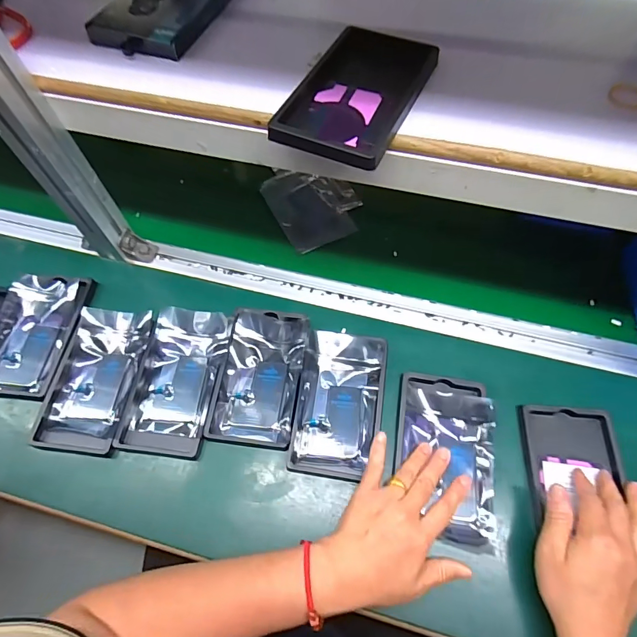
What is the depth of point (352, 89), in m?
0.337
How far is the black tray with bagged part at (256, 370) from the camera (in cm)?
46.5
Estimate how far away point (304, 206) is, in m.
0.589
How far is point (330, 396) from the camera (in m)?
0.438
